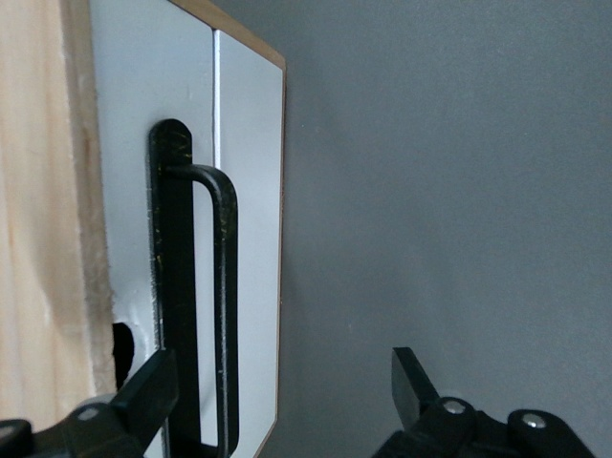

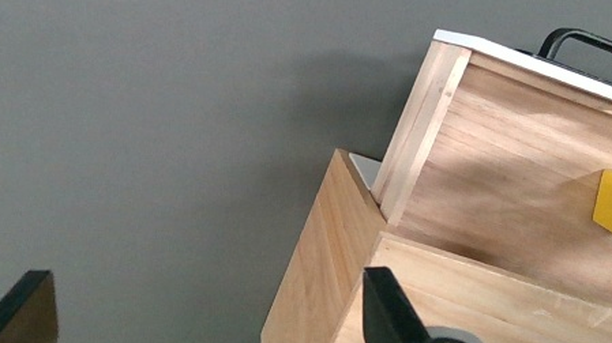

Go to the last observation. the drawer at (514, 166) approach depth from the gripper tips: 11 inches
